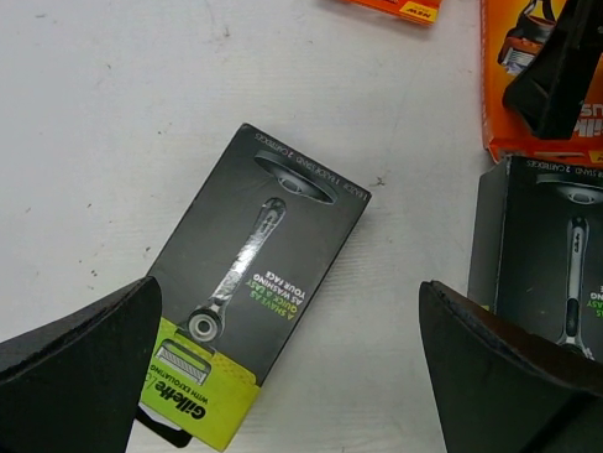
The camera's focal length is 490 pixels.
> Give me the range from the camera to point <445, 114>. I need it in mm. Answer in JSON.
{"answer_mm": 371}
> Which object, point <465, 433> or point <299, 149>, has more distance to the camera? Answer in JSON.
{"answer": "point <299, 149>"}
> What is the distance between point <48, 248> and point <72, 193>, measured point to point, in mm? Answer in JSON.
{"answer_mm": 44}
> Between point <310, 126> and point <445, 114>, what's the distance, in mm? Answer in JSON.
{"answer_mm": 104}
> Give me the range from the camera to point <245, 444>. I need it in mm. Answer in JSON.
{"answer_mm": 333}
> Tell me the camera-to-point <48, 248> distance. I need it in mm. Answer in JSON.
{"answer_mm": 360}
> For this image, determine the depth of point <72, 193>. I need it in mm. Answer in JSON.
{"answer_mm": 366}
